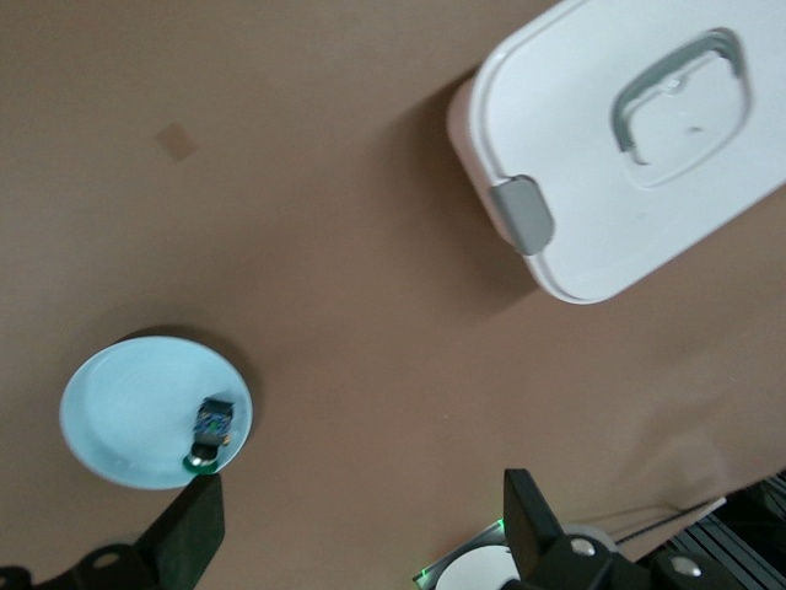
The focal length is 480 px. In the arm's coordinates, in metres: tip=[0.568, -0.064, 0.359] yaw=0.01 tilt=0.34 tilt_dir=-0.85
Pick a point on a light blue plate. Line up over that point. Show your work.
Light blue plate: at (129, 405)
Where the gripper would land: (305, 245)
Gap right in the image ~ -0.204 m
Gap up in the image ~ -0.159 m
Image right, in the arm's axes = (cos(yaw), sin(yaw)) = (cos(0.01), sin(0.01)) = (1.000, 0.010)
Image up, in the arm's axes = (-sin(yaw), cos(yaw)) = (-0.010, 1.000)
Move = gap right * image right + gap up * image up = -0.204 * (1.000, 0.010) + (-0.159) * (-0.010, 1.000) = (-0.202, -0.161) m
Target = tip + move = (0.568, -0.064) + (-0.202, -0.161) = (0.366, -0.225) m
Length of the move = sqrt((-0.202)**2 + (-0.161)**2) = 0.258 m
Lined up already (within 0.02 m)? 0.258 >= 0.02, so no
